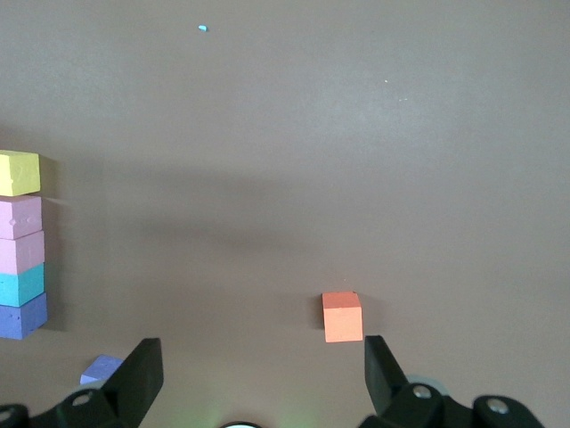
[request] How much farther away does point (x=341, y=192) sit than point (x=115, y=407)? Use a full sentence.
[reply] The camera's distance to point (x=341, y=192) is greater than its distance to point (x=115, y=407) by 45.0 cm.
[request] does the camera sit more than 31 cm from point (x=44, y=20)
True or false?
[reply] True.
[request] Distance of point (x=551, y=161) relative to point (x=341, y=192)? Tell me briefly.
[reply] distance from point (x=341, y=192) to point (x=551, y=161) is roughly 32.9 cm
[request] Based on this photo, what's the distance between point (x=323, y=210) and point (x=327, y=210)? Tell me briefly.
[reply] From point (x=323, y=210) to point (x=327, y=210) it is 0.6 cm.
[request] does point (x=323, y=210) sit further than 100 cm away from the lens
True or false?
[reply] False.
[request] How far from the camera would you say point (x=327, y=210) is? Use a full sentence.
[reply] Seen from the camera, point (x=327, y=210) lies at a depth of 56.9 cm.
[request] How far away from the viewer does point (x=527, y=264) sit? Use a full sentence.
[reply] Relative to the camera, point (x=527, y=264) sits at a depth of 57.2 cm.
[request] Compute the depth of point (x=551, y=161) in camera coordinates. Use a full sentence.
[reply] As far as I can tell, point (x=551, y=161) is 53.3 cm from the camera.
